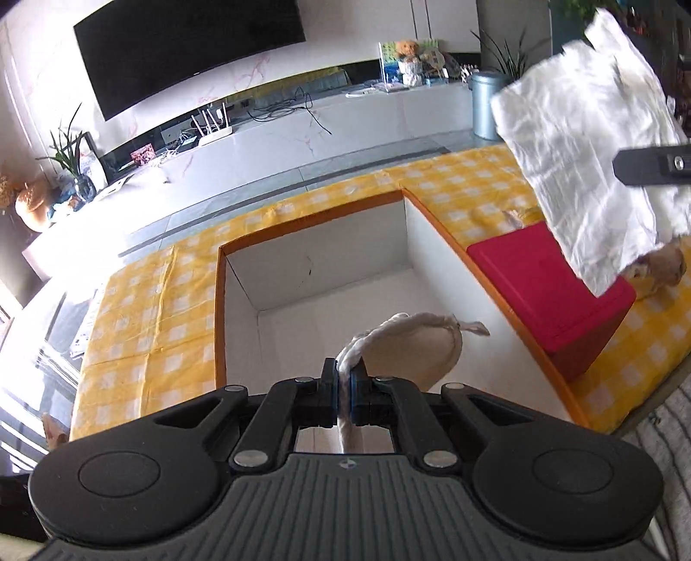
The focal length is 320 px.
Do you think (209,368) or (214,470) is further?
(209,368)

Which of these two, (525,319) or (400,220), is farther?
(400,220)

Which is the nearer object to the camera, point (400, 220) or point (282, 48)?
point (400, 220)

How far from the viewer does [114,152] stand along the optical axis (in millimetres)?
1386

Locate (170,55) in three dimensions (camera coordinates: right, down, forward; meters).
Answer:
(-0.861, -1.131, 1.079)

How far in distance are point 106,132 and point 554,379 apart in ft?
6.800

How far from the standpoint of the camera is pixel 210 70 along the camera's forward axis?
4.190 ft

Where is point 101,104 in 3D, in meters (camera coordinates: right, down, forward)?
(-1.275, -0.953, 1.089)

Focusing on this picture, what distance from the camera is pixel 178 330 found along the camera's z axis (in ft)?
1.246

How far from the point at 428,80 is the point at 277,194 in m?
1.075

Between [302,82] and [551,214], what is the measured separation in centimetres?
178.5

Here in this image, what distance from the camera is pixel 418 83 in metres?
1.500

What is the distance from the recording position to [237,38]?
113.9 cm

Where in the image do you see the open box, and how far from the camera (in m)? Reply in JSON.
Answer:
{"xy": [328, 276], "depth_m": 0.361}

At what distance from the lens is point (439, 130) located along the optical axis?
162.6 centimetres

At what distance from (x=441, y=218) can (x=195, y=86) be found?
1.596 metres

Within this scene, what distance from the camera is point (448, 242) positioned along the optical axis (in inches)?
9.86

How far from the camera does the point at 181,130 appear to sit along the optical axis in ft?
4.739
